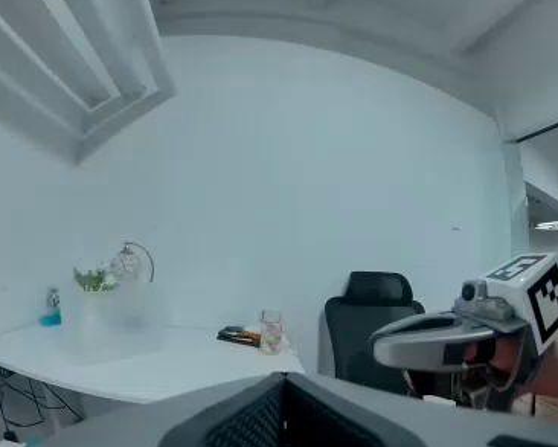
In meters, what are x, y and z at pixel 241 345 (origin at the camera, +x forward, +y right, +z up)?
(0.851, -0.155, -0.497)

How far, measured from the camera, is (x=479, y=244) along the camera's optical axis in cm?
134.7

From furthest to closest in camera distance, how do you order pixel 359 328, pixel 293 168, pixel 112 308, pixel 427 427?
pixel 293 168 → pixel 359 328 → pixel 112 308 → pixel 427 427

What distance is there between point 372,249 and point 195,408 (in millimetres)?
1257

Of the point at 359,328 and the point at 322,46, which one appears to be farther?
the point at 322,46

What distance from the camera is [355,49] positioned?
4.634 ft

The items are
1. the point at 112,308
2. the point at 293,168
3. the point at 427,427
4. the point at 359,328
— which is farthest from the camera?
the point at 293,168

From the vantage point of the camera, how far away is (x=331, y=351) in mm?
989

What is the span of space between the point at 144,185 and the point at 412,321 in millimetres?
1217

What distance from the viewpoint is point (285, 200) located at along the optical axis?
1.16m

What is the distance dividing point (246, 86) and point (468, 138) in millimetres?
1658

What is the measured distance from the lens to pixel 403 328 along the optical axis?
202mm

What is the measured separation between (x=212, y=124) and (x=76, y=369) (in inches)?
46.89

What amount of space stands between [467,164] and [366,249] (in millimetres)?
1118

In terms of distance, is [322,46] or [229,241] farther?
[322,46]

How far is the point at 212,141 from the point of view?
114.8 cm

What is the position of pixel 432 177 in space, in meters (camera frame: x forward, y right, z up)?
(1.341, 0.985, 0.321)

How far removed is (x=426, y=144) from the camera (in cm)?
137.5

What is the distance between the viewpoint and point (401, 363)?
0.525ft

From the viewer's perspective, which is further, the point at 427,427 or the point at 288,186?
the point at 288,186

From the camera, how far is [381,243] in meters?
1.21

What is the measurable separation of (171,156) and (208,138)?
20.7 centimetres

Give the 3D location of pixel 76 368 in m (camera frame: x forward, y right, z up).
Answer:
(0.451, -0.589, -0.393)
